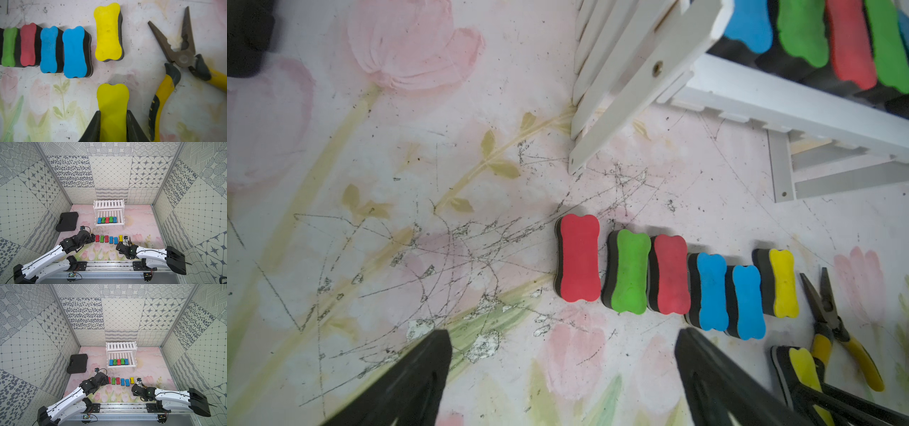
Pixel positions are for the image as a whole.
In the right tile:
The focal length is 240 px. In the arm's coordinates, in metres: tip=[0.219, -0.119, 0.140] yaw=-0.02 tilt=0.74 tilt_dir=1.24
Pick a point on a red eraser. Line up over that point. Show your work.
Red eraser: pixel (576, 257)
Going straight down, the gripper lands at: (525, 300)
Gap right in the image ~ 0.041 m
Gap up in the image ~ 0.034 m
Image right, in the arm's axes = (cos(yaw), sin(yaw)) = (cos(-0.02), sin(-0.02)) = (1.000, -0.020)
Image up, in the arm's axes = (-sin(yaw), cos(yaw)) = (0.020, 1.000)
Move = gap right * image right + gap up * image up = 0.041 * (1.000, -0.020) + 0.034 * (0.020, 1.000) = (0.042, 0.033) m
Goal = tip + move = (0.219, -0.119) + (0.042, 0.033) = (0.261, -0.086) m
Distance to move = sqrt(0.042**2 + 0.033**2) = 0.053 m
Lined up already (within 0.02 m)? 0.053 >= 0.02, so no
